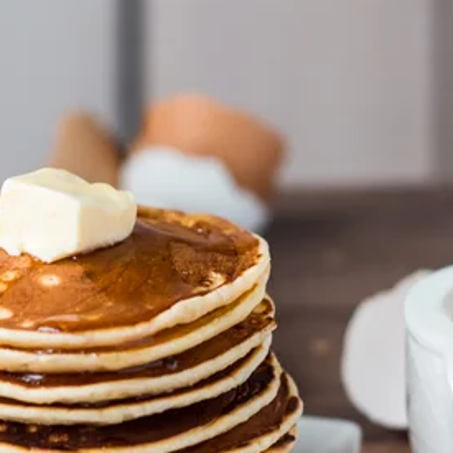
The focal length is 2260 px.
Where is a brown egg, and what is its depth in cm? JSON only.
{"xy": [216, 139], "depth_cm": 80.6}
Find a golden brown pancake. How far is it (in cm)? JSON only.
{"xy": [73, 284], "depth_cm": 52.1}
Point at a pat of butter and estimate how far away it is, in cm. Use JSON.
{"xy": [60, 216], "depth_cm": 52.7}
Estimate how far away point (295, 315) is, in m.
0.753
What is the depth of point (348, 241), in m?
0.842
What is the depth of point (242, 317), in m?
0.526
